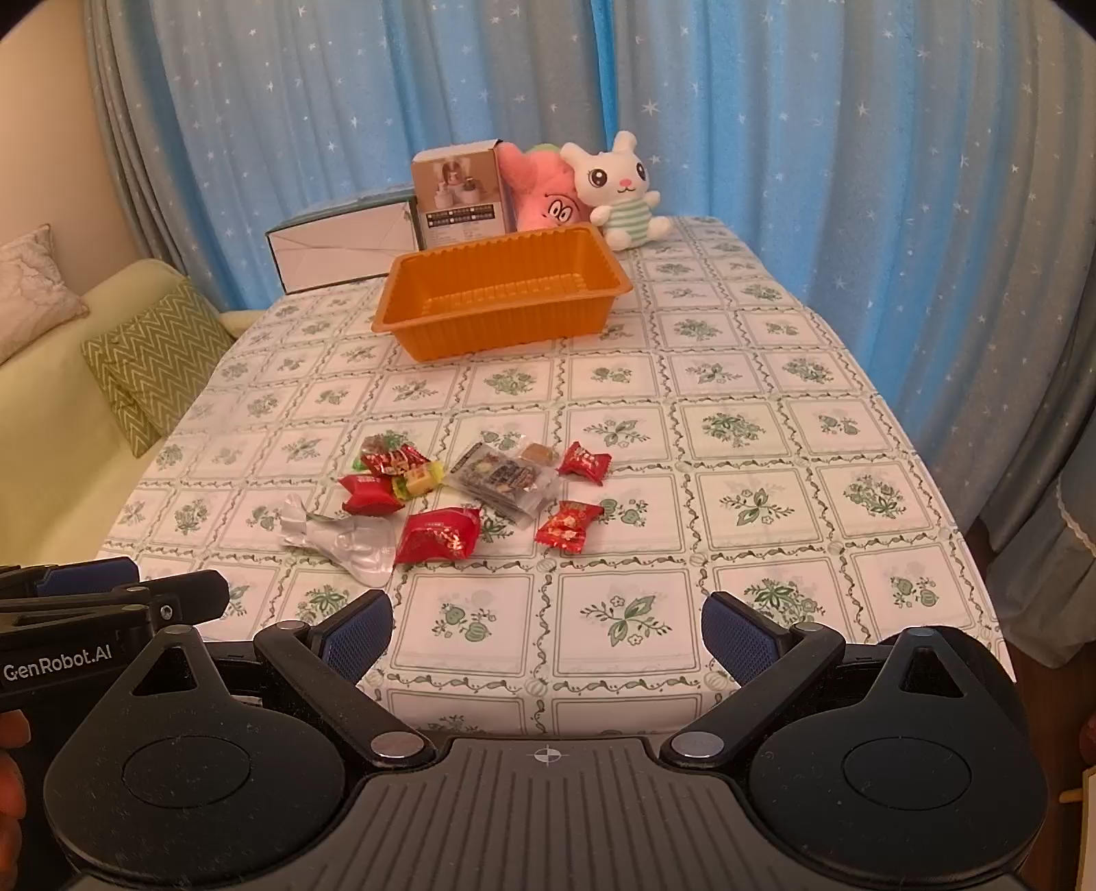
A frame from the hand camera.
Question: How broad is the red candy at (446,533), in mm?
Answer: approximately 34 mm

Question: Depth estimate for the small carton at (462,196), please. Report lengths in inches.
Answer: approximately 27.8 in

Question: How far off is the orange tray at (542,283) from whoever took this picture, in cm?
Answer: approximately 65.6 cm

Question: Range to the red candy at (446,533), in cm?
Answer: approximately 33.6 cm

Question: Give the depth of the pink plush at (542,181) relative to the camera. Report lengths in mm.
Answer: approximately 707 mm

